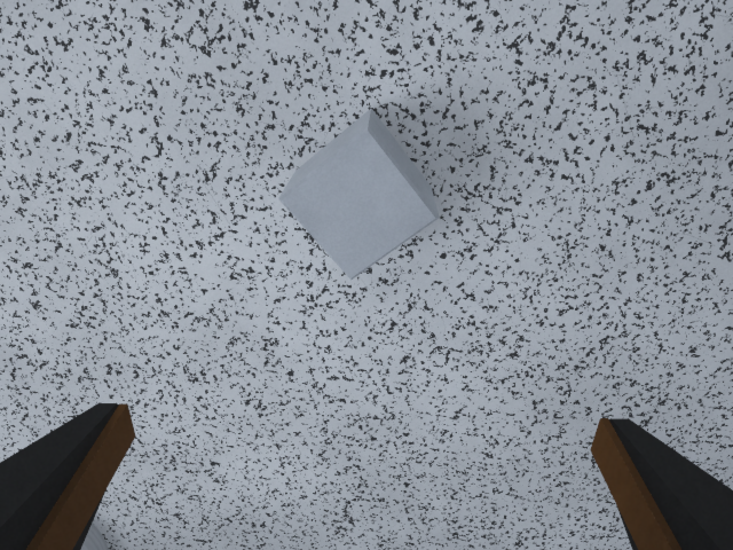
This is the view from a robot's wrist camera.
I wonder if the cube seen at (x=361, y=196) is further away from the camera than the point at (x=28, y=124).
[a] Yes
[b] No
b
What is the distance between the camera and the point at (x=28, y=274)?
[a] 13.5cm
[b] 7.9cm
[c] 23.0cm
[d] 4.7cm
c
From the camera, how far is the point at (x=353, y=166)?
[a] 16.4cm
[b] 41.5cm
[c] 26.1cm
a
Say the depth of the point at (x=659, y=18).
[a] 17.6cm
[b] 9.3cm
a
